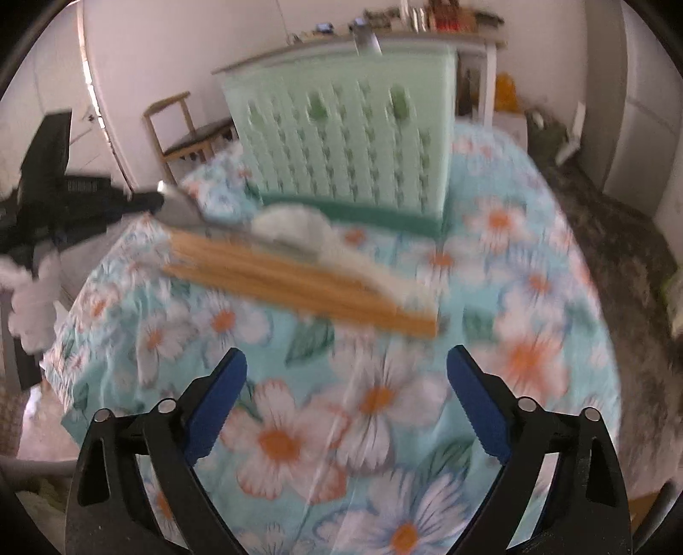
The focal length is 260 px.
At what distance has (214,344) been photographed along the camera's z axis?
0.483 ft

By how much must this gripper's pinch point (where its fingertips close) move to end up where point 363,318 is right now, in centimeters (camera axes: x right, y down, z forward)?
(0.7, -1.5, 2.1)

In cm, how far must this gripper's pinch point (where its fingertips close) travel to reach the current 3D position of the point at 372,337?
1.9

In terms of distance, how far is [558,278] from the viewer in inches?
5.58

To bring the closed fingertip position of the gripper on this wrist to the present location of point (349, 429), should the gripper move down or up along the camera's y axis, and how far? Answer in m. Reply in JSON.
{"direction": "down", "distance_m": 0.034}

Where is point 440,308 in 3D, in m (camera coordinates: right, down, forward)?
(0.054, 0.016, 0.148)

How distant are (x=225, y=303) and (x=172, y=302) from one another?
0.178 ft

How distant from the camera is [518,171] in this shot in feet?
0.81

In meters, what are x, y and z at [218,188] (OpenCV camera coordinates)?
(-0.155, -0.110, 0.271)

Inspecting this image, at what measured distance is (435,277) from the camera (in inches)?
6.42

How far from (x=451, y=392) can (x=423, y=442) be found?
0.096ft

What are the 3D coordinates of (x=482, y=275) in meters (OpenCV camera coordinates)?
(0.087, -0.004, 0.157)

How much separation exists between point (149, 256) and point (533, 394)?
34.3 cm

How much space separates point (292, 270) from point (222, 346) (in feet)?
0.23

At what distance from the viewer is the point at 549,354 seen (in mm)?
115

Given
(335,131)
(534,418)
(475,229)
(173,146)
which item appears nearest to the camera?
(534,418)

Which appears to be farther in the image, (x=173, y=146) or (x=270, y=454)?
(x=173, y=146)

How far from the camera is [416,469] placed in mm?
93

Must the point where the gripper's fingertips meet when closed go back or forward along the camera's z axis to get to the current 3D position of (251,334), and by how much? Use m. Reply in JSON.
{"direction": "forward", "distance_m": 0.022}

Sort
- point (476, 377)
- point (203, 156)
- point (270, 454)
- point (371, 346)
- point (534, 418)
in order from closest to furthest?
point (534, 418)
point (476, 377)
point (270, 454)
point (371, 346)
point (203, 156)

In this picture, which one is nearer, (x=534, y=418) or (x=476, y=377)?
(x=534, y=418)

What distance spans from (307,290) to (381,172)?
97 mm

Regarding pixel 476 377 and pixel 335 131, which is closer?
pixel 476 377

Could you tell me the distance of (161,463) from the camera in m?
0.04

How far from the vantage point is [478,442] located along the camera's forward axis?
0.10m

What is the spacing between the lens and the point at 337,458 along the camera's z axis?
3.99 inches

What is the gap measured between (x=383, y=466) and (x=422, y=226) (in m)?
0.16
